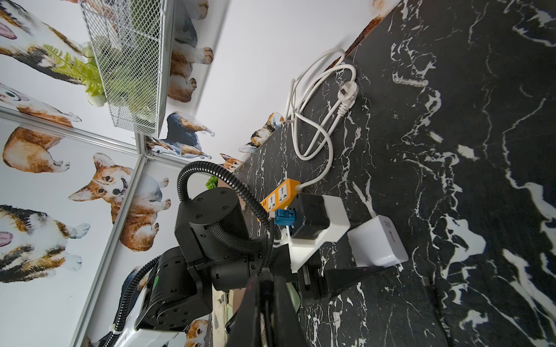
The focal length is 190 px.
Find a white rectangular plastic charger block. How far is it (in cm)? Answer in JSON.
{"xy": [375, 242], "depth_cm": 22.8}
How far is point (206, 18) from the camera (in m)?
0.410
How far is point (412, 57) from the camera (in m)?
0.278
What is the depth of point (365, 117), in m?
0.326
